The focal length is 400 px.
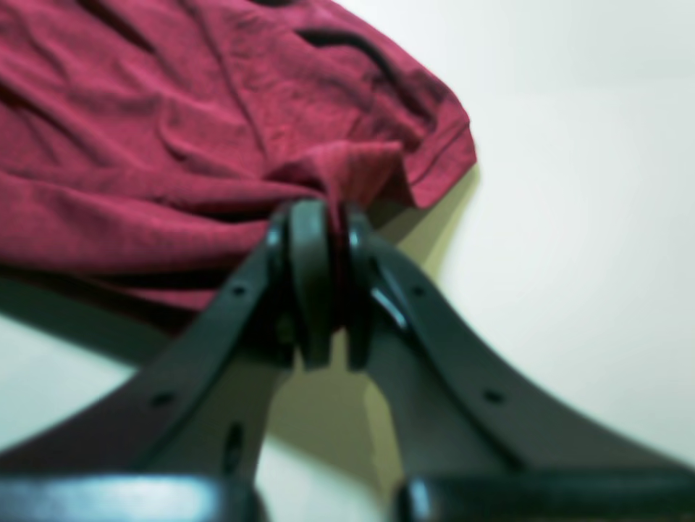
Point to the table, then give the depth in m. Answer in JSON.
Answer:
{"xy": [592, 218], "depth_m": 0.202}

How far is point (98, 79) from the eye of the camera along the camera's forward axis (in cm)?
20.2

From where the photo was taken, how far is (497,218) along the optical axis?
0.657 feet

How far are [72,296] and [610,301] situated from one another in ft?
0.81

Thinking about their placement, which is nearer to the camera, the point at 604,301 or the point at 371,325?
the point at 371,325

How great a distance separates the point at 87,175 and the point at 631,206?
26.4cm

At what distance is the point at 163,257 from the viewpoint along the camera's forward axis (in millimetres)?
149

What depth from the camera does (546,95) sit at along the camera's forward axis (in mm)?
233

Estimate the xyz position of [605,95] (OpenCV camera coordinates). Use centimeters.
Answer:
(14.9, -9.6, 23.5)

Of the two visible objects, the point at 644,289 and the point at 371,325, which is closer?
the point at 371,325

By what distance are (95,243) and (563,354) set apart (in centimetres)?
20.1

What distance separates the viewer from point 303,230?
0.10 metres

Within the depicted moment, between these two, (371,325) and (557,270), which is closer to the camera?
(371,325)

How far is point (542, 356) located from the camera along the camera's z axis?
174 mm

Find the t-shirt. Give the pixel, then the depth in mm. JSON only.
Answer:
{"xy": [86, 146], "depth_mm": 186}

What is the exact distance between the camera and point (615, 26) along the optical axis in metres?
0.26

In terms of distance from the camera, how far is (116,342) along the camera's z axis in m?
0.17

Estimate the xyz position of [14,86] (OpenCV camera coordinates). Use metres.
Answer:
(-0.169, -0.088, 0.192)

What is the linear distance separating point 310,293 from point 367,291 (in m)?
0.01
